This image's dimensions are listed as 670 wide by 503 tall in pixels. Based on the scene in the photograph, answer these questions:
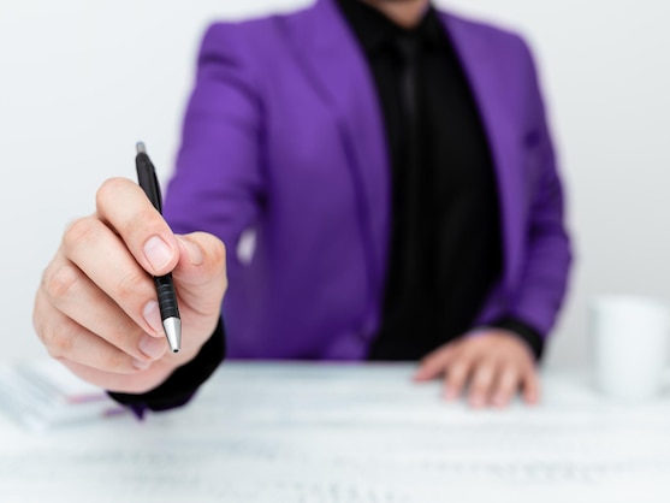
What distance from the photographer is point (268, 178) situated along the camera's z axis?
1.11 metres

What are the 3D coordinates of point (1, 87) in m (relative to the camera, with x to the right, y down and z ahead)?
(-0.73, -0.36, 1.50)

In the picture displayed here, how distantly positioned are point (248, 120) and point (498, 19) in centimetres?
98

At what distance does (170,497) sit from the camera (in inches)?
22.9

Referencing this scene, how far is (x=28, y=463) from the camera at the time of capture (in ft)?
2.11

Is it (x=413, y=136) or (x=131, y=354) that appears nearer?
(x=131, y=354)

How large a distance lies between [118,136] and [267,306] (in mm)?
660

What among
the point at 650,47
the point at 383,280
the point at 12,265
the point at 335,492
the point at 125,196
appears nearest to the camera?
the point at 125,196

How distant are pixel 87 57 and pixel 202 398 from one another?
1.06 meters

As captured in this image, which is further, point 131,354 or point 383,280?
point 383,280

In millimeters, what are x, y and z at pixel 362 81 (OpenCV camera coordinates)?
(45, -274, 1102)

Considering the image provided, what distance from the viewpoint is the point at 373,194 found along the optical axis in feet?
3.63

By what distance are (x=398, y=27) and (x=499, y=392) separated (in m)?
0.70

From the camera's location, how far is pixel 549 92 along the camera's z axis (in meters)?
1.80

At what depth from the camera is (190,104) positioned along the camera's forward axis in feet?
3.30

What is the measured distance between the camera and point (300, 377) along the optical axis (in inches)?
36.5

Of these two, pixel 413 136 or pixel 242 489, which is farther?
pixel 413 136

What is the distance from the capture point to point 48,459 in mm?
656

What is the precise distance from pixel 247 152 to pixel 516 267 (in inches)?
19.9

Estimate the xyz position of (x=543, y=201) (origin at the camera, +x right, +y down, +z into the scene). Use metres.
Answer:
(0.40, -0.10, 1.32)

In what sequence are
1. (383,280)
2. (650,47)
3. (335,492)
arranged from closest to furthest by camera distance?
(335,492), (383,280), (650,47)

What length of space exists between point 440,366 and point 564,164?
3.74ft

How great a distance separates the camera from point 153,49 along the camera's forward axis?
1.63 meters
